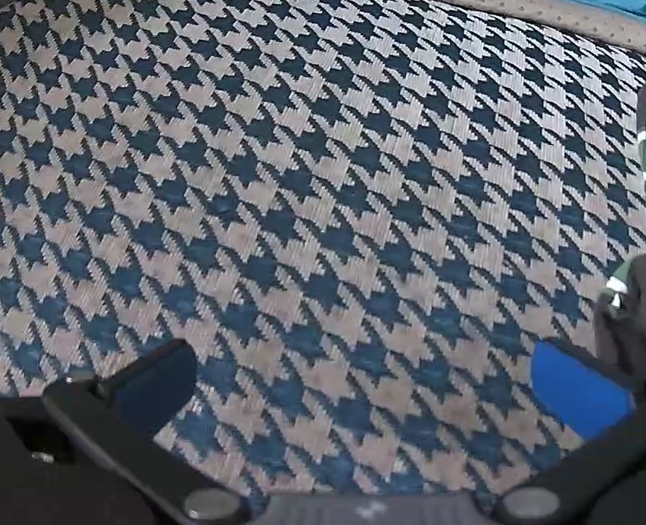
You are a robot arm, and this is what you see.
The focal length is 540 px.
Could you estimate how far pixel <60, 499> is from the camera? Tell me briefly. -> Approximately 6.0 centimeters.
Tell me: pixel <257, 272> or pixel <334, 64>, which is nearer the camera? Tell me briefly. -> Pixel <257, 272> is the nearer one.
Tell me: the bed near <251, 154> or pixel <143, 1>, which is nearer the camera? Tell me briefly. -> The bed near <251, 154>, it seems.
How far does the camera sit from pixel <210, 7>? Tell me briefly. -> 27.6 centimeters or so.
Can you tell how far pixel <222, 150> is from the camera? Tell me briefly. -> Roughly 22.9 centimeters from the viewpoint.
